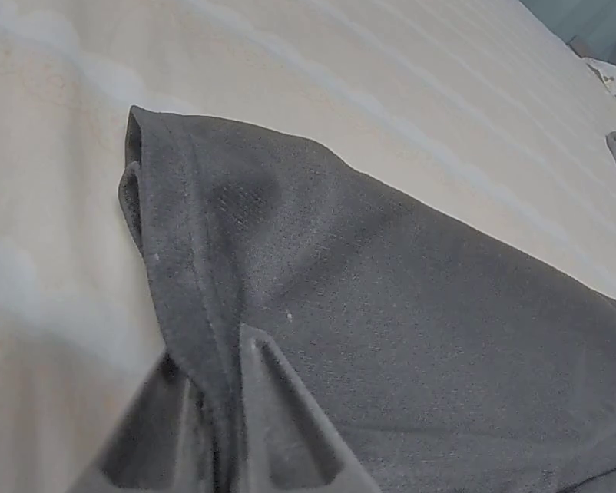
Identify the one closer to the camera: the surface at [468, 262] or the surface at [476, 62].
Answer: The surface at [468, 262].
I need to know if the surface at [7, 218] is closer than 1.4 inches to the camera.
Answer: Nope.
Give me the depth of the surface at [330, 104]. Measure in inches.
Answer: 7.2 inches.
Which is the more faraway one, the surface at [8, 319] or the surface at [45, 28]?
Answer: The surface at [45, 28].
Say the depth of the surface at [124, 57]. Measure in inches.
Answer: 4.8 inches.
